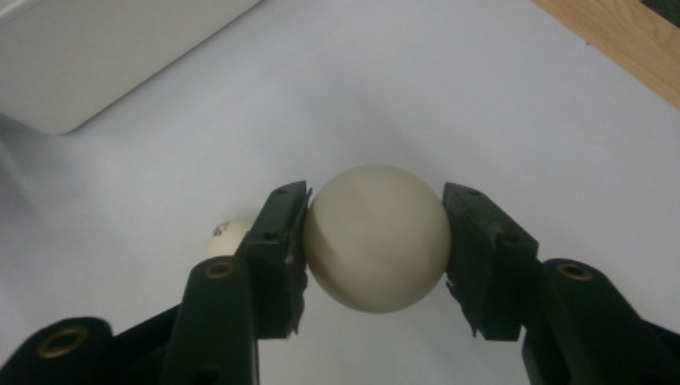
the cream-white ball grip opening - 3.7 centimetres
